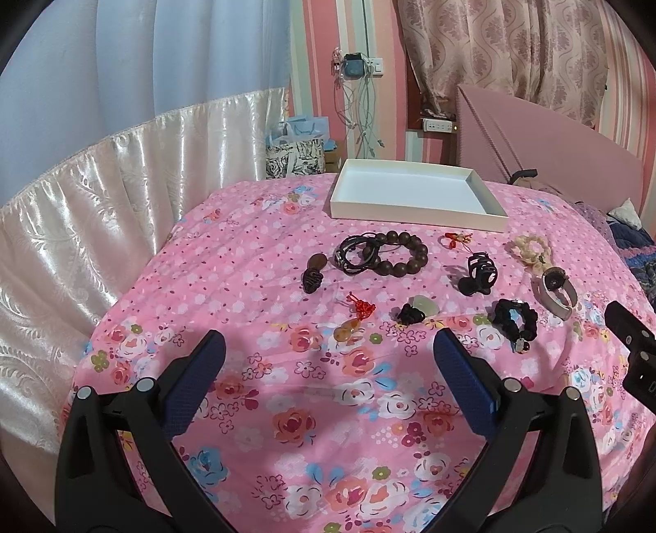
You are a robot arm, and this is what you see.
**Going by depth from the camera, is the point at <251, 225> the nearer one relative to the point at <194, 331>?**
No.

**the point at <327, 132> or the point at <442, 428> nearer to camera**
The point at <442, 428>.

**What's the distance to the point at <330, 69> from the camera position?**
91.3 cm.

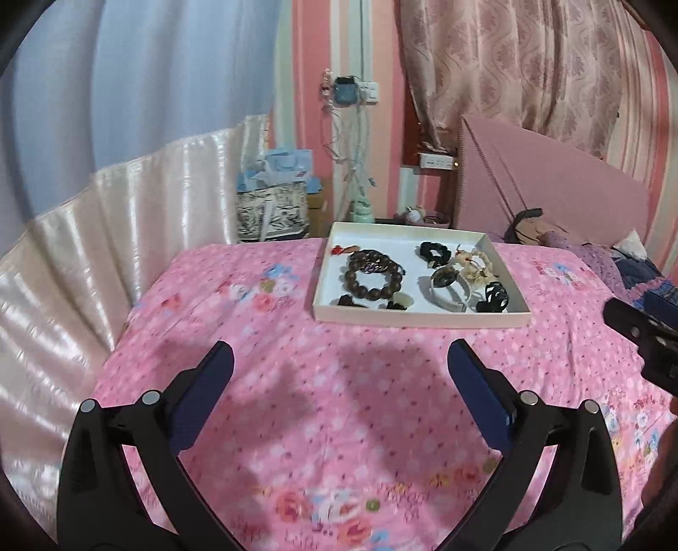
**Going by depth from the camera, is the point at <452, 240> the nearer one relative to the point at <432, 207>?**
Yes.

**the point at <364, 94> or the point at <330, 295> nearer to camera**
The point at <330, 295>.

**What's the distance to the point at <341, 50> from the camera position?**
75.3 cm.

